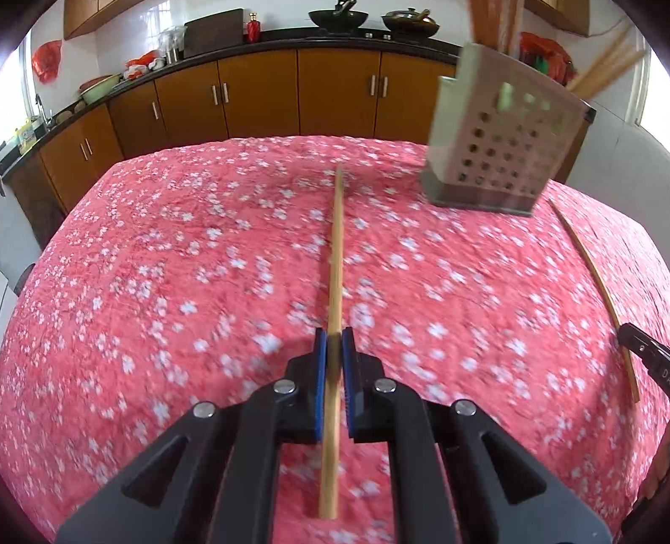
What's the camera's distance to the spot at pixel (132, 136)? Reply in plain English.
In camera coordinates, the spot at pixel (132, 136) has a depth of 100.2 centimetres.

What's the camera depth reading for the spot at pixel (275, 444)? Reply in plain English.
In camera coordinates, the spot at pixel (275, 444) has a depth of 5.4 centimetres.

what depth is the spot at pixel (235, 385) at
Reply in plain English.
Seen from the camera, the spot at pixel (235, 385) lies at a depth of 11.0 centimetres.

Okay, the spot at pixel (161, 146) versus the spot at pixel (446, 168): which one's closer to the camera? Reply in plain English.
Between the spot at pixel (161, 146) and the spot at pixel (446, 168), the lens is nearest to the spot at pixel (446, 168).

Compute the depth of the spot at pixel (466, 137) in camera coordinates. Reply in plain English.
Looking through the camera, the spot at pixel (466, 137) is about 15.5 centimetres away.

